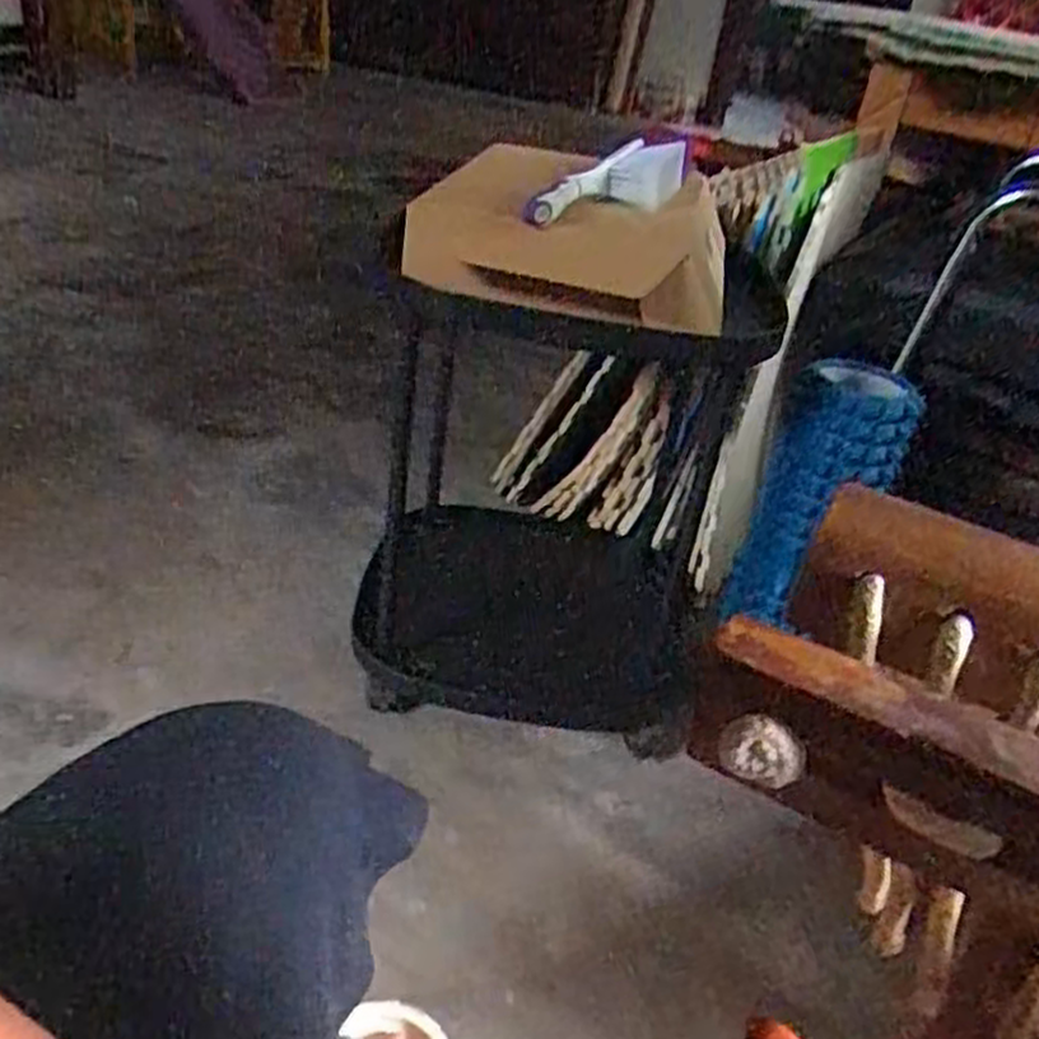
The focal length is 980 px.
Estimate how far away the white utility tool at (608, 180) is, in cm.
89.3
